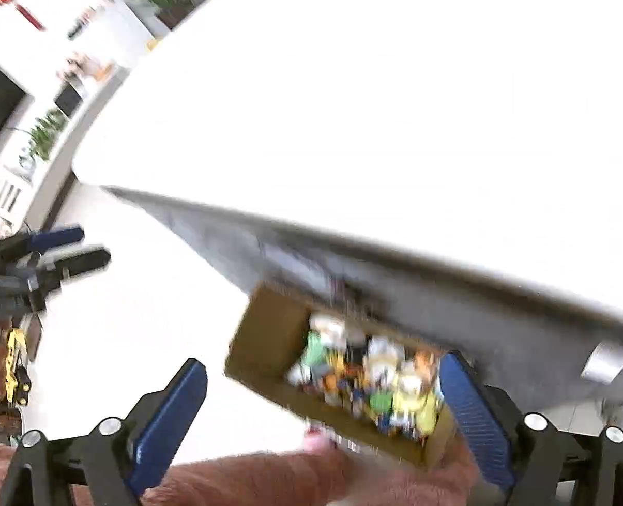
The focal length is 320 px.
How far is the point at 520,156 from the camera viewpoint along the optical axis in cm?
12.4

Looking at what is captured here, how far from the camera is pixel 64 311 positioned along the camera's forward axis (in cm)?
143.3

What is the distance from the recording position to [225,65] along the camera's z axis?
0.828ft

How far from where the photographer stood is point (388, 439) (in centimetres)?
52.3

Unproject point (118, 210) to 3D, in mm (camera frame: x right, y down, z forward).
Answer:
(-1092, -255, 1548)

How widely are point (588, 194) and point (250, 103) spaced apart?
0.215 metres

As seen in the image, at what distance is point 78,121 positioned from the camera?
70.87 inches

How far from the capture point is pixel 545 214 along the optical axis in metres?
0.110

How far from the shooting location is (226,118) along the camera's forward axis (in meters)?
0.210

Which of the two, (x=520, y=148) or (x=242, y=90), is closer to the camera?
(x=520, y=148)

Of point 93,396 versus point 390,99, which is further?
point 93,396

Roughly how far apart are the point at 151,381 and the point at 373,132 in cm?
122.2

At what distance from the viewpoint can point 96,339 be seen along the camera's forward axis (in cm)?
123.5

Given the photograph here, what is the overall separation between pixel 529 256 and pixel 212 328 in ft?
3.462

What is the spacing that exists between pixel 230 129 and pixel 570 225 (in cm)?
20.6

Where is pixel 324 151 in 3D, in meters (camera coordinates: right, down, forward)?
(0.007, -0.054, 0.163)

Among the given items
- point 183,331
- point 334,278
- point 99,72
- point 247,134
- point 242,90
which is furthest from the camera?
point 99,72

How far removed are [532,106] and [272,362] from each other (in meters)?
0.657

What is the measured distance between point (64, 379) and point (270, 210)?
1.859m

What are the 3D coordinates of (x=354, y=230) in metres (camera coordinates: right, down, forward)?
(0.019, -0.010, 0.138)

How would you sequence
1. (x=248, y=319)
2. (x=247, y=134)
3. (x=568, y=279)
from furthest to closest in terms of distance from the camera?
(x=248, y=319)
(x=247, y=134)
(x=568, y=279)

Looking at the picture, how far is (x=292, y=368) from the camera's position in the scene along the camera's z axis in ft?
2.413

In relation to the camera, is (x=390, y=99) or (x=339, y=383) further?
(x=339, y=383)
